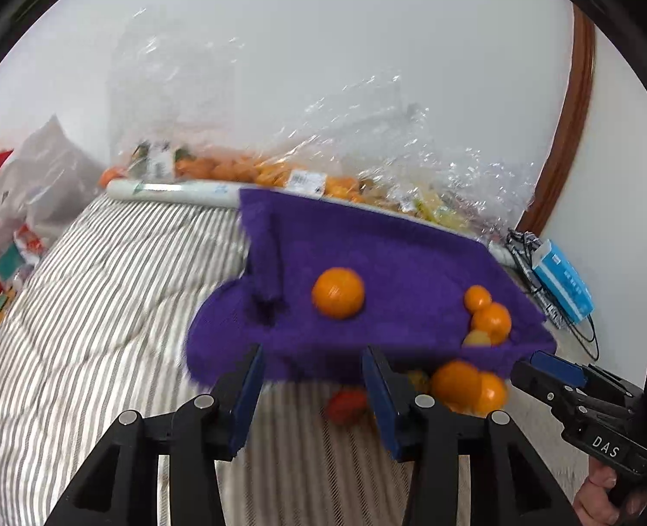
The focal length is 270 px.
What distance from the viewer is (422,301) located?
25.8 cm

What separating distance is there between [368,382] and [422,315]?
6.29 inches

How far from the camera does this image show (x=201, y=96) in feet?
0.842

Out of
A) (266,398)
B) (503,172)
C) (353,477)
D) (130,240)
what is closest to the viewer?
(353,477)

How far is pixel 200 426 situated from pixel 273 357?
8.6 centimetres

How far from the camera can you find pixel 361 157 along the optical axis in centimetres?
40.1

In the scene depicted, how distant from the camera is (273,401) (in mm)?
147

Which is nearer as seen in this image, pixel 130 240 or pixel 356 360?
pixel 356 360

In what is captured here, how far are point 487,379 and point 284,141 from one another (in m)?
0.390

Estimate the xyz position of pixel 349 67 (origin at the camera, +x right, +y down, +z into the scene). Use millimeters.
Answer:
(46, -327, 354)

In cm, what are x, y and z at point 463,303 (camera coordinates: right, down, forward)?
(16.2, 4.4, 27.4)

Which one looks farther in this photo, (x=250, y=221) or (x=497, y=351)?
(x=250, y=221)

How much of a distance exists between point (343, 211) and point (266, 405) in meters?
0.238

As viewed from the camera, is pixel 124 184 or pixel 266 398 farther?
pixel 124 184

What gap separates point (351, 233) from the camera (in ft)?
1.046

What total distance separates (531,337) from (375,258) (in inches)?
8.62

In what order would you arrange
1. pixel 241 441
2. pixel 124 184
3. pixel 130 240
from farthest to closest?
pixel 124 184
pixel 130 240
pixel 241 441

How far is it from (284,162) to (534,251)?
516 mm

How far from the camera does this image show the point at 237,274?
23.3 centimetres

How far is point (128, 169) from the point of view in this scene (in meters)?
0.260

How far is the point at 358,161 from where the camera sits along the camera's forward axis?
402 millimetres

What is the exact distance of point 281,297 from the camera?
0.695ft

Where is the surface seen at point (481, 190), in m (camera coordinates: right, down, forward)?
(0.277, -0.131, 0.394)
